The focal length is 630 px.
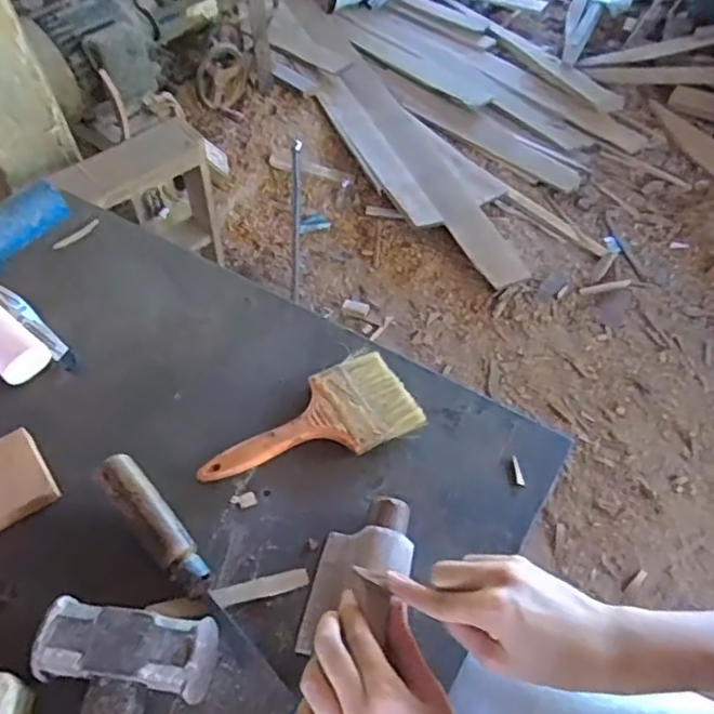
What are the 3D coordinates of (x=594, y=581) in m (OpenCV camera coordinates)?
(0.463, 0.438, 1.237)

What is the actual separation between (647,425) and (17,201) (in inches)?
56.40

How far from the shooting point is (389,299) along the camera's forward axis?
1758 mm

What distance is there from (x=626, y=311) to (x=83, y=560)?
1.570 metres

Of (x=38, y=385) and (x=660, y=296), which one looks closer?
(x=38, y=385)

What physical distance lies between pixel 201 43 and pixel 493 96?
104.4cm

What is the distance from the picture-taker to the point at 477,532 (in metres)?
0.497

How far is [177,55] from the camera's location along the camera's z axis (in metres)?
1.998

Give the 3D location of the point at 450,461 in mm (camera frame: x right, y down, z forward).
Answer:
(79, 89, 538)

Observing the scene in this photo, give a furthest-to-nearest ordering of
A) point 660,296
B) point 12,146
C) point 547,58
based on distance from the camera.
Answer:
point 547,58 → point 660,296 → point 12,146

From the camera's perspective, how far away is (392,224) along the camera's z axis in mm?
1907

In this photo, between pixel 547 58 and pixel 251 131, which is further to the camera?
pixel 547 58

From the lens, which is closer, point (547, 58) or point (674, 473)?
point (674, 473)

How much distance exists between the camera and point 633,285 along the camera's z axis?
1.777 meters

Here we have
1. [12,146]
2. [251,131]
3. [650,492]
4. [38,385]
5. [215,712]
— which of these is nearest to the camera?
[215,712]

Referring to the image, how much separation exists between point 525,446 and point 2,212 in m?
0.423

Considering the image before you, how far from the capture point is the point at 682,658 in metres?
0.371

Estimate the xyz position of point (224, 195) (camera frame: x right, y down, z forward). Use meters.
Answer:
(-0.402, -0.491, 1.923)

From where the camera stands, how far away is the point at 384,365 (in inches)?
23.12

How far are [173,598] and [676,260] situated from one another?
5.837 feet

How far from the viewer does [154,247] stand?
0.707 m

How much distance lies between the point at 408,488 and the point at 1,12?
107.4 centimetres

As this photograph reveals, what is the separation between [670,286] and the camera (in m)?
1.775
